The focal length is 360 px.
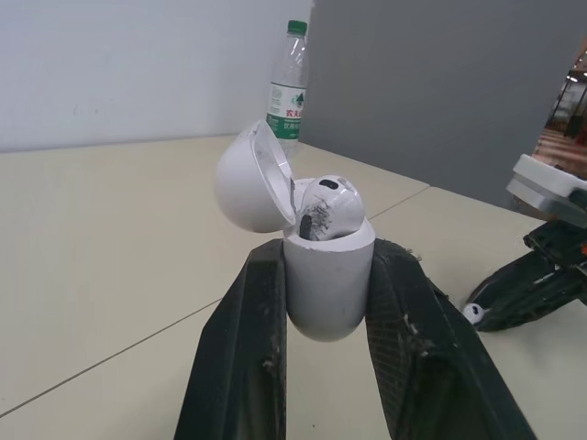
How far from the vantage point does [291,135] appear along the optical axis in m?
0.69

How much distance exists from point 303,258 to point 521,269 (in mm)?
238

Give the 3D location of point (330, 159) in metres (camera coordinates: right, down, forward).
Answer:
(0.074, -0.124, 0.750)

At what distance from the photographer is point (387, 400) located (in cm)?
7.1

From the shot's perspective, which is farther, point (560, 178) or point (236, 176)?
point (560, 178)

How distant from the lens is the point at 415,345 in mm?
61

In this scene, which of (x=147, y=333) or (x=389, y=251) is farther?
(x=147, y=333)

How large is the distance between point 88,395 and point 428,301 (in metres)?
0.19

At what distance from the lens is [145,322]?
23.5 centimetres

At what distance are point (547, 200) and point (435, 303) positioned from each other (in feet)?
0.69

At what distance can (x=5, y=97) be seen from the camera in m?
0.45

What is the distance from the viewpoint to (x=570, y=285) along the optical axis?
9.23 inches

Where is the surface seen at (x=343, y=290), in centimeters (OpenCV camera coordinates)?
(1.0, 1.5, 7.7)

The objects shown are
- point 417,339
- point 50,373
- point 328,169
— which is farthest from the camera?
point 328,169

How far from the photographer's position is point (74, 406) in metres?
0.18

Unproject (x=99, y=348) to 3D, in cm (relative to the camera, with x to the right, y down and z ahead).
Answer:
(-11.5, 7.7, 21.0)

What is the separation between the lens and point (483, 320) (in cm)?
26.0

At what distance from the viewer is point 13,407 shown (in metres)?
0.17

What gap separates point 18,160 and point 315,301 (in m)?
0.52

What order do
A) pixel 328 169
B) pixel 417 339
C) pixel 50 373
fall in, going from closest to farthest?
pixel 417 339 < pixel 50 373 < pixel 328 169

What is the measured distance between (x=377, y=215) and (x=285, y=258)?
0.42 meters

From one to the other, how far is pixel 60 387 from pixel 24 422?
20mm

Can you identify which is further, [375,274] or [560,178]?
[560,178]
